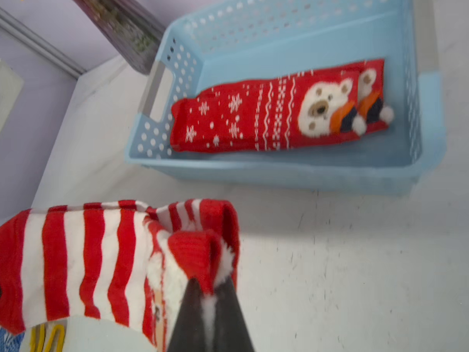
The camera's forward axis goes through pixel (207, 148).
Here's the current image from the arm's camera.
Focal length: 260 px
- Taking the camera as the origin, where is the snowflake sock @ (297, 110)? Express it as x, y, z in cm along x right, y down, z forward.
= (9.8, -3.3, 27.9)
